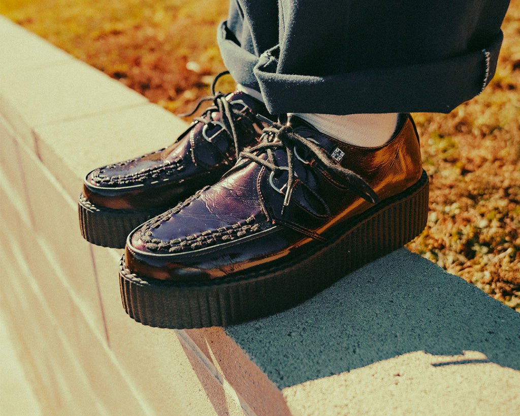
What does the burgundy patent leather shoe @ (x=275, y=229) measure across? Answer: It's about 12.8cm across.
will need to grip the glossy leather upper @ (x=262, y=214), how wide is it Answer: roughly 9.0cm
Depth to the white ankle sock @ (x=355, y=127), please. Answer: The depth is 72.4cm.
